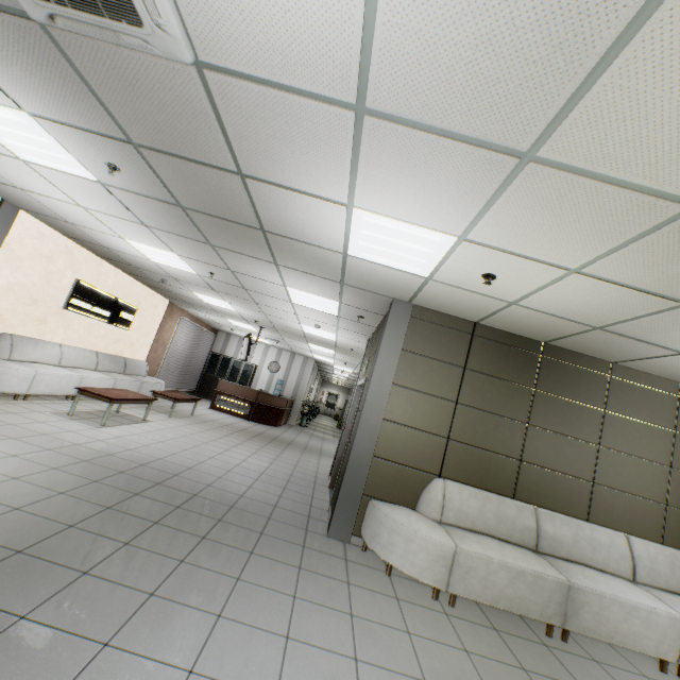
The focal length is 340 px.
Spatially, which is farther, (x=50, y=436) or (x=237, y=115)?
(x=50, y=436)

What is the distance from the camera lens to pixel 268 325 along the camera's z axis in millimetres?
10703

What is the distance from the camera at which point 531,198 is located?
7.38ft

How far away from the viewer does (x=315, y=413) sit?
22.9 m

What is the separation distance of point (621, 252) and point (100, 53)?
12.4 feet

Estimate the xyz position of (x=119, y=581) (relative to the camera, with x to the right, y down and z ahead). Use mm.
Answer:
(-1574, 1726, 2428)

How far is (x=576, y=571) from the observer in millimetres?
3816

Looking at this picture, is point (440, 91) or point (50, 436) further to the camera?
point (50, 436)

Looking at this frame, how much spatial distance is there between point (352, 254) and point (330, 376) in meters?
22.1

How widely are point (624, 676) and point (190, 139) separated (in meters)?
6.12

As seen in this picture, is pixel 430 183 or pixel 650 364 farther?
pixel 650 364

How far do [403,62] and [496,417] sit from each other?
14.0ft

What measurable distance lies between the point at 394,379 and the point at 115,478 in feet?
12.2

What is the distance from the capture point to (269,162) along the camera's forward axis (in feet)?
8.83

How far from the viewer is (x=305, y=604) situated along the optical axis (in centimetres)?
282

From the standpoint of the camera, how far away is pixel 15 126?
3.33m

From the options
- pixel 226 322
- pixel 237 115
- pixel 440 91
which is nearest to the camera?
pixel 440 91

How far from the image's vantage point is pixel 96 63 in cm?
222

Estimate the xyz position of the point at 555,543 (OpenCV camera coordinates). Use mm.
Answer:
(2638, 2494, 4168)

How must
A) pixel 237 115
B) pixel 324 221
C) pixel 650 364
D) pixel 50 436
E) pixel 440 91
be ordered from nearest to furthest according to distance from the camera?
pixel 440 91
pixel 237 115
pixel 324 221
pixel 650 364
pixel 50 436

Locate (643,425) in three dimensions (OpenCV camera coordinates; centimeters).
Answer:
(420, 118, 470)

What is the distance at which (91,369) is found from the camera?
8.63 metres

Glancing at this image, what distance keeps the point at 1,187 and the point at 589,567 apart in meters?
9.79
